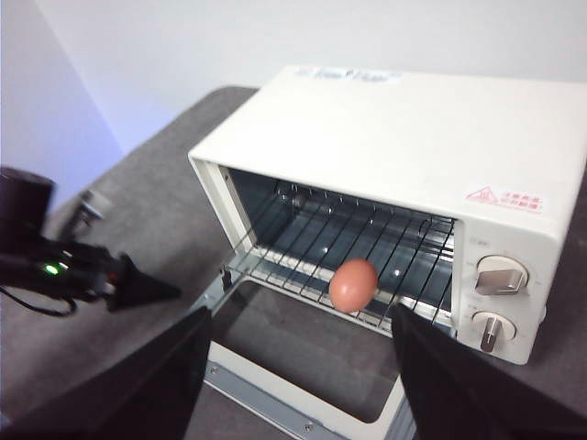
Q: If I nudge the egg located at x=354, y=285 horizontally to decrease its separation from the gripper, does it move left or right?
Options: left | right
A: left
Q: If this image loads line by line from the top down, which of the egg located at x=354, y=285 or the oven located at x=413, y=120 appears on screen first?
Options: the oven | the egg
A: the oven
